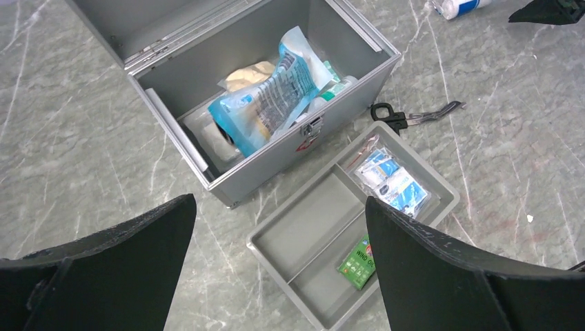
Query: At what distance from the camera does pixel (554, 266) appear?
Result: 37.7 cm
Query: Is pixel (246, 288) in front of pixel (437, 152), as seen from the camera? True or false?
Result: true
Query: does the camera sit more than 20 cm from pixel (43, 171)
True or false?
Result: true
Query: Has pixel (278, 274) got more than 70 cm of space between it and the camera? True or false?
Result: false
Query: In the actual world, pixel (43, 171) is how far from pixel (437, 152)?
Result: 54.4 cm
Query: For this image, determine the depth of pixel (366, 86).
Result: 33.3 cm
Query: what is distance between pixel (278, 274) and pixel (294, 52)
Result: 27.1 cm
